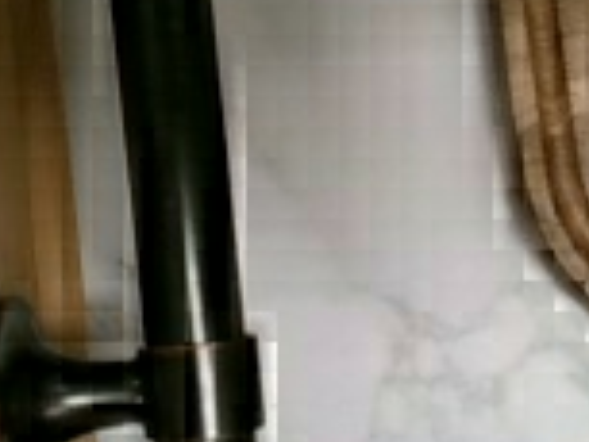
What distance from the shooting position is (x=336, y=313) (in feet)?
1.07

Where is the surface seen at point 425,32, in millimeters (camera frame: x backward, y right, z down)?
(-326, 36, -52)

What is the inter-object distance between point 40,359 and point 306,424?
0.11 metres

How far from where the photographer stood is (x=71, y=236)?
0.32 m

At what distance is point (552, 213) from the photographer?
0.31 m

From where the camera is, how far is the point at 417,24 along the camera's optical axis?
327mm

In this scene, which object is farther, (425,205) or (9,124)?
(425,205)

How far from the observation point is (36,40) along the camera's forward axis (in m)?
0.31

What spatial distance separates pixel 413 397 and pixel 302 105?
8.6 cm

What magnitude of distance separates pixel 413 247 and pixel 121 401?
0.11 m

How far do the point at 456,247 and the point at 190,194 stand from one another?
0.11 meters

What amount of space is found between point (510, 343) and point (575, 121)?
0.208ft

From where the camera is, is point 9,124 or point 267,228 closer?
point 9,124

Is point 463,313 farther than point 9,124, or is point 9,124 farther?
point 463,313

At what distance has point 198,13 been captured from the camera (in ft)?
0.79

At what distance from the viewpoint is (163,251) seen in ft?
0.79

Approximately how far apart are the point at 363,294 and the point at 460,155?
46 mm

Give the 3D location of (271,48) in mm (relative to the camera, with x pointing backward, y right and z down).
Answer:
(-329, -6, -48)

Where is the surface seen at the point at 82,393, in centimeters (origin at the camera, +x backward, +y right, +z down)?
(-23.9, -4.3, 3.5)

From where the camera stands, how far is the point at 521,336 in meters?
0.33

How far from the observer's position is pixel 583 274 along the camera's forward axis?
1.002 feet
